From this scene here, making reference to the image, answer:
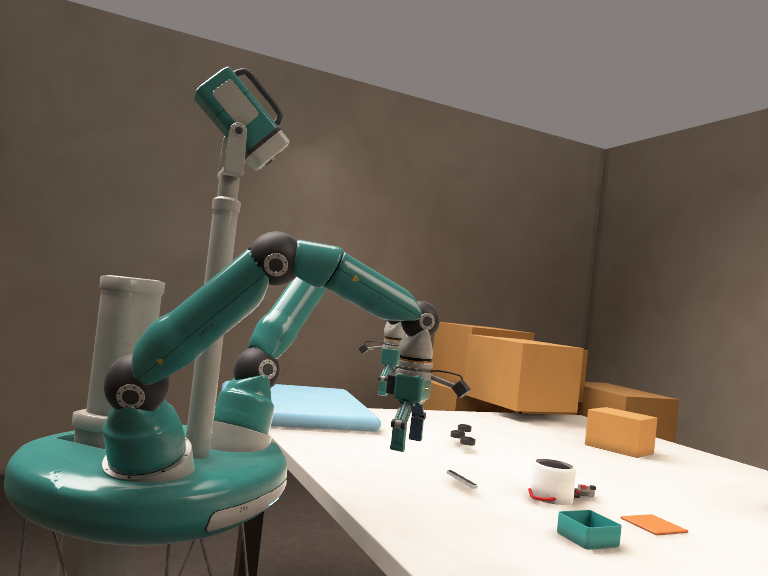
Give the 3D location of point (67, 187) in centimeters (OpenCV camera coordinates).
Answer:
(-191.7, -60.9, 366.3)

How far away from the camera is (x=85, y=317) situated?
12.198ft

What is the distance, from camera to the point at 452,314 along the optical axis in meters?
4.809

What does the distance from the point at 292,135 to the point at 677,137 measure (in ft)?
9.803

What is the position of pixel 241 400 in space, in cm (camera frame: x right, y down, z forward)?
(-31.9, 25.2, 135.2)

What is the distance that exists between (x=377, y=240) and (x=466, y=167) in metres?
0.984

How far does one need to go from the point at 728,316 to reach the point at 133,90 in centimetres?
423.3

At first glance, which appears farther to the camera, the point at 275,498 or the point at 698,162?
the point at 698,162

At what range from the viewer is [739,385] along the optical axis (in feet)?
13.328

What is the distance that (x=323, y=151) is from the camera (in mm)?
4334

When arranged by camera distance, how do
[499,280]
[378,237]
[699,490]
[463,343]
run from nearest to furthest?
1. [699,490]
2. [463,343]
3. [378,237]
4. [499,280]

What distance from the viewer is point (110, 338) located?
1273 mm

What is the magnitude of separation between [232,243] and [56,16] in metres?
3.259

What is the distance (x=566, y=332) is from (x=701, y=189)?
5.165ft

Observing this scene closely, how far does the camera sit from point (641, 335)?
4843 mm

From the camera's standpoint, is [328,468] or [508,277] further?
[508,277]

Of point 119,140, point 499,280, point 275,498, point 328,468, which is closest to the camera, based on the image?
point 275,498

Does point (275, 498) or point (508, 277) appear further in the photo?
point (508, 277)

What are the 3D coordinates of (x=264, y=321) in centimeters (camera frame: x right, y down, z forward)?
(-28.8, 8.1, 145.8)

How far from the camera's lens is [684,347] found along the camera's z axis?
176.21 inches

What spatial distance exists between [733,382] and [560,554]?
11.320 feet

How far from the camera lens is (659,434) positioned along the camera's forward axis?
3481 mm

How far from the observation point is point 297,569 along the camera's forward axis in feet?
9.018
